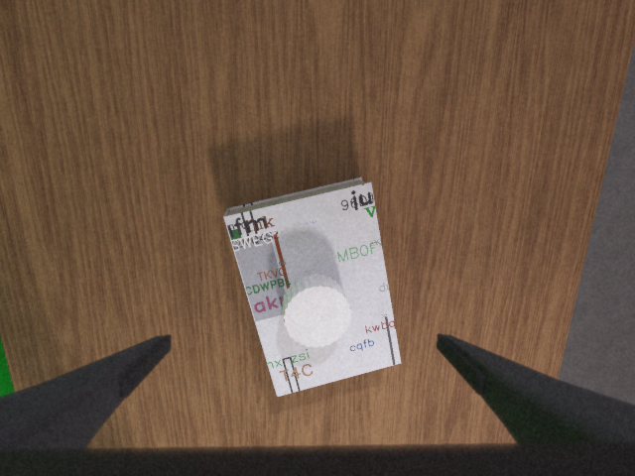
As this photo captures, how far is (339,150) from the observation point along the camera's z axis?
330 millimetres

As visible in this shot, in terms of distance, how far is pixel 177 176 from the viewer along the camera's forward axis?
0.32 meters

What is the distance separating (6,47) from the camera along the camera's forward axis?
0.28 m

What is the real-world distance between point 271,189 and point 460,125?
0.18 meters

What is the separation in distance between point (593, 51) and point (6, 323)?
581mm

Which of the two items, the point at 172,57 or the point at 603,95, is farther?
the point at 603,95

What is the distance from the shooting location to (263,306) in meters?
0.33

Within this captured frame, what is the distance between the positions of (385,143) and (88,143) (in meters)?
0.25

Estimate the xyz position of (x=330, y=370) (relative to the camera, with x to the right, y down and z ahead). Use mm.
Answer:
(13, 126, 354)

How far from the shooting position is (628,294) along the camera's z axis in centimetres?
126.5

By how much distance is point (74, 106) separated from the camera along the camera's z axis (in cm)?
29.2

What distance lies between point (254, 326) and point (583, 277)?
126.6 centimetres

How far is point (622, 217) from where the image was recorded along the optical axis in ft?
3.86

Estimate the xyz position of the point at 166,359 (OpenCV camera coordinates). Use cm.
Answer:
(-14.8, 11.9, 36.4)

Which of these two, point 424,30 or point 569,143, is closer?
point 424,30

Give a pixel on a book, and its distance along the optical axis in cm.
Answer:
(327, 250), 31.9 cm

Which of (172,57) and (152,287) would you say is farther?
(152,287)

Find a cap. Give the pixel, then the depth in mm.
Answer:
[316,310], 304 mm

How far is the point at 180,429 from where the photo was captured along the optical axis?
0.39 meters
